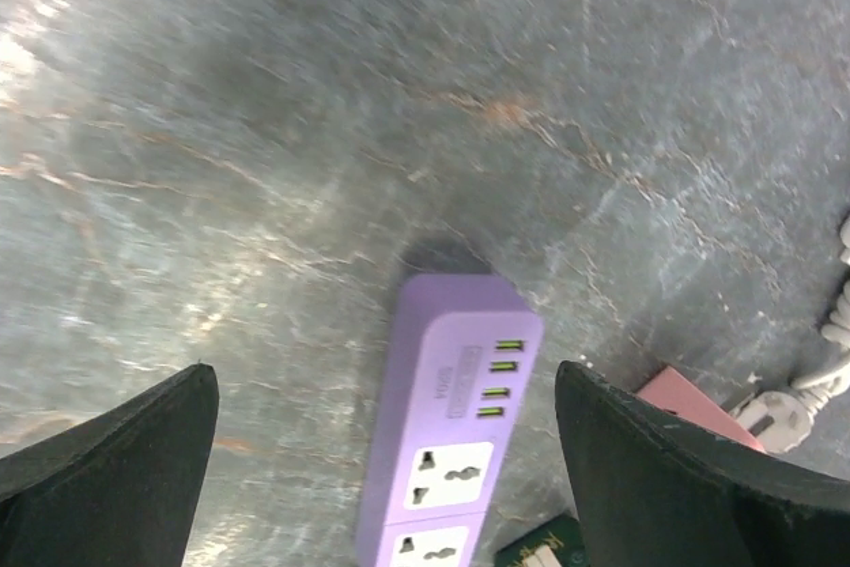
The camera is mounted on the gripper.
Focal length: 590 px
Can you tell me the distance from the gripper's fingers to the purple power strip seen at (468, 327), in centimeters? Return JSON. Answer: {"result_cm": 7}
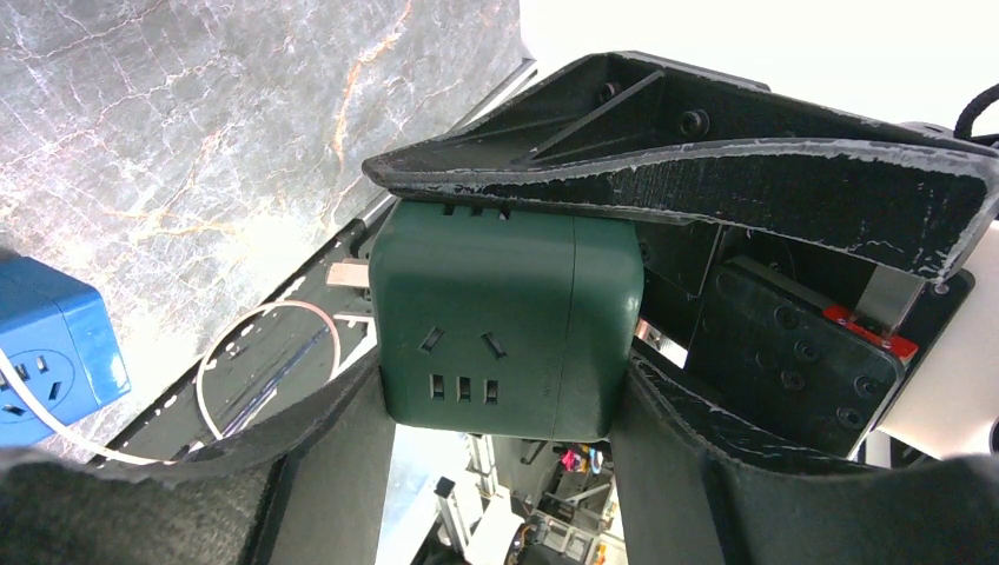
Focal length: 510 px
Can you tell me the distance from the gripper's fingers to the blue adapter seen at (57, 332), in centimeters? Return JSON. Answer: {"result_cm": 19}
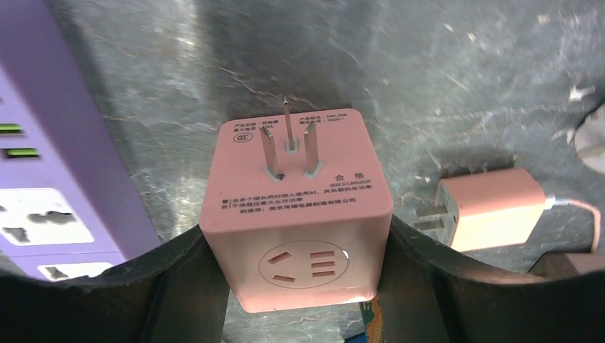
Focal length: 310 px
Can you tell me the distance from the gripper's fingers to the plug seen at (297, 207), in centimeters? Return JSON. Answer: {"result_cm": 5}
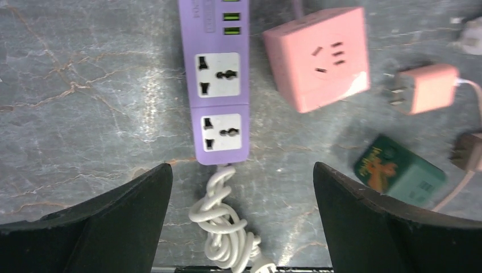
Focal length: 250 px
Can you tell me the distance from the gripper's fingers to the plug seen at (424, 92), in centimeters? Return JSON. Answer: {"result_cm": 20}
